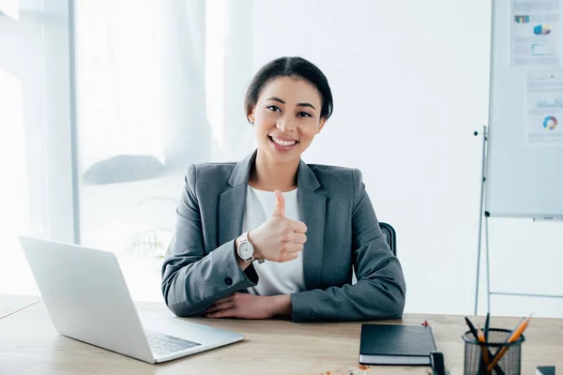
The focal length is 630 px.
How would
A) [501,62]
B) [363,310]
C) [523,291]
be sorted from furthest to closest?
[523,291] > [501,62] > [363,310]

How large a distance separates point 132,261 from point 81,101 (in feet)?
3.09

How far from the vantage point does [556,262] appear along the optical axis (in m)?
3.29

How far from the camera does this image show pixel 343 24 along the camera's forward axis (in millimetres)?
3361

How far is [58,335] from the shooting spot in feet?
4.72

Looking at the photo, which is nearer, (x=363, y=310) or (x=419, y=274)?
(x=363, y=310)

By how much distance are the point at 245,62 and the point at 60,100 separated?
1.05 metres

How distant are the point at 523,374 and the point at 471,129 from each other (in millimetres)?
2301

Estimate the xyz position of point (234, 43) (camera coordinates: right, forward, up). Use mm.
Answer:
(-254, 3395, 771)

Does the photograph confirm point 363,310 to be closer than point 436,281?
Yes

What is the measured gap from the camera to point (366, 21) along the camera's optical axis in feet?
11.0

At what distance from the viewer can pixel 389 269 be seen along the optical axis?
170cm

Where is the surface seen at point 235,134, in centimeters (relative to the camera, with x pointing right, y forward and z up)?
(-25, 342, 29)

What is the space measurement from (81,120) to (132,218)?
2.04 ft

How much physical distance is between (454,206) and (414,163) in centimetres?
31

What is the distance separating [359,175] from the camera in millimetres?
1927

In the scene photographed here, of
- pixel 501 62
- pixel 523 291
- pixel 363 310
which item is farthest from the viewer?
pixel 523 291

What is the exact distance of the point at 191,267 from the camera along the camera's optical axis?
1659 millimetres

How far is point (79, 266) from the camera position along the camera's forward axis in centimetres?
125

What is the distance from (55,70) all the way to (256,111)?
204 cm

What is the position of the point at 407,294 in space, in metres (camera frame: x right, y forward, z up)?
(0.68, 3.41, -0.58)

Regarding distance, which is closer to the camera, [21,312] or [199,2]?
[21,312]

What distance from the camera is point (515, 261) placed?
10.9 ft
